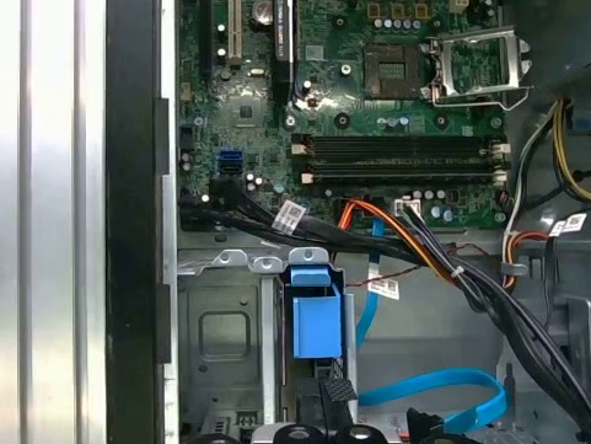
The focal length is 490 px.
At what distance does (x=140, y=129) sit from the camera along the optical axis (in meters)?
0.19

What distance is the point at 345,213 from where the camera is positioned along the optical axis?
0.32 metres

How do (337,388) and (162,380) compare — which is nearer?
(337,388)

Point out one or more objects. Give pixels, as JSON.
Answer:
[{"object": "light blue cable", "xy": [490, 410]}]

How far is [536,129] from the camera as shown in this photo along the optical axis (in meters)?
0.37

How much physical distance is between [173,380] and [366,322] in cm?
14.1

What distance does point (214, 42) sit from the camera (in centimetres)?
35.2

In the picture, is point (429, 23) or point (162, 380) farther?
point (429, 23)

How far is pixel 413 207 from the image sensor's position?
0.34 m

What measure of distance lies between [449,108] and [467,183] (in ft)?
0.19

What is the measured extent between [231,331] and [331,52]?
0.722 ft

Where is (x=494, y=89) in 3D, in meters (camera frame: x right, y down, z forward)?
(0.143, -0.095, 0.349)

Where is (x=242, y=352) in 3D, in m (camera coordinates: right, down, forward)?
(-0.039, 0.096, 0.362)

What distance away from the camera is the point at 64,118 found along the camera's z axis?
36.3 cm

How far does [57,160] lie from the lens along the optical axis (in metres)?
0.36

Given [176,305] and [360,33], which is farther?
[360,33]

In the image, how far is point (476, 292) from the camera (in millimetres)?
304

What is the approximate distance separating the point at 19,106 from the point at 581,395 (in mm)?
413
